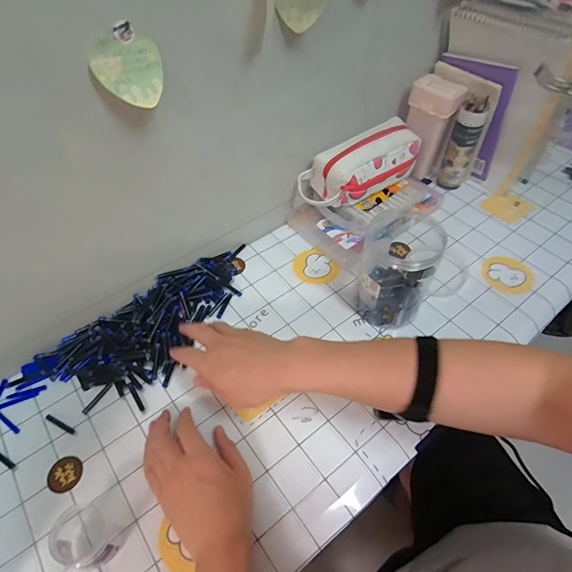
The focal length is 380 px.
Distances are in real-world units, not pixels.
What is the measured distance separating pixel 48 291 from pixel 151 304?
0.470ft

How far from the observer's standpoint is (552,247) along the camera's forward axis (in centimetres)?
68.7

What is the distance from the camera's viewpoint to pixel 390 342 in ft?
1.285

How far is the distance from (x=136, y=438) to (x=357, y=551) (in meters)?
0.843

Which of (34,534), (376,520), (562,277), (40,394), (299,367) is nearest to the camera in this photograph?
(299,367)

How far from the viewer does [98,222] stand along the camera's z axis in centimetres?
56.1

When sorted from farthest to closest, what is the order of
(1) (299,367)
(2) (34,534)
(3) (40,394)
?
(3) (40,394) → (2) (34,534) → (1) (299,367)

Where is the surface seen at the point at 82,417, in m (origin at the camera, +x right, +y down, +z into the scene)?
(-0.266, 0.171, 0.501)

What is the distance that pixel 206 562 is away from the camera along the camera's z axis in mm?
363

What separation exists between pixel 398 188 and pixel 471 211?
6.65 inches

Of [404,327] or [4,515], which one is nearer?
[4,515]

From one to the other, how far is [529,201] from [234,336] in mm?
665

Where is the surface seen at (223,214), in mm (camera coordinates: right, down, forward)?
(-106, -122, 649)

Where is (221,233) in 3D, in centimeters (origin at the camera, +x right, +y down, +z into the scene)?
(-11.2, -9.1, 66.3)

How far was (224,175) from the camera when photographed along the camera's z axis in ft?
2.019

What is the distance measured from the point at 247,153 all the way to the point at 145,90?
0.224 meters

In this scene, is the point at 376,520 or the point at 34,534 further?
the point at 376,520

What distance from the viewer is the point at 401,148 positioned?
67.1 centimetres

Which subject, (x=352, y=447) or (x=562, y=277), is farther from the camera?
(x=562, y=277)

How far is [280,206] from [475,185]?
42.1cm

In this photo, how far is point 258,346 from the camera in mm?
412

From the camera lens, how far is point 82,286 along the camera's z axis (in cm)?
57.3

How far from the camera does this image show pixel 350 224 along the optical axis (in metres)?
0.666
